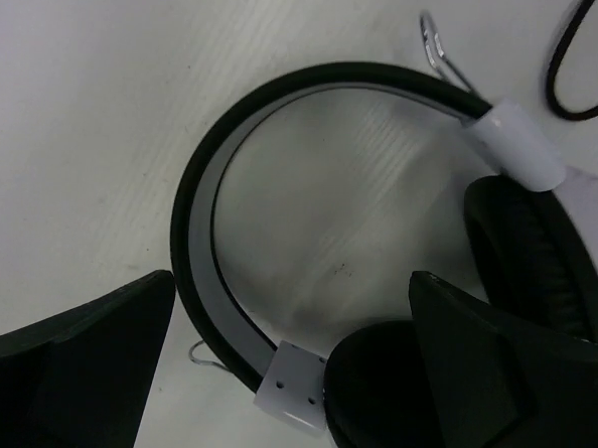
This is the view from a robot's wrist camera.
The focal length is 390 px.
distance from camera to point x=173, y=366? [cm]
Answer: Approximately 22.8 cm
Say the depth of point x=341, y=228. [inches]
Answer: Approximately 8.1 in
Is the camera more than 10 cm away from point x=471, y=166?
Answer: Yes
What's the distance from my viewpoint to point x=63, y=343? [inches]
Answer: Approximately 3.3 in
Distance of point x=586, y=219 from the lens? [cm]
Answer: Approximately 12.4 cm
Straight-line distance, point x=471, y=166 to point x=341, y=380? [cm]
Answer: Approximately 12.2 cm
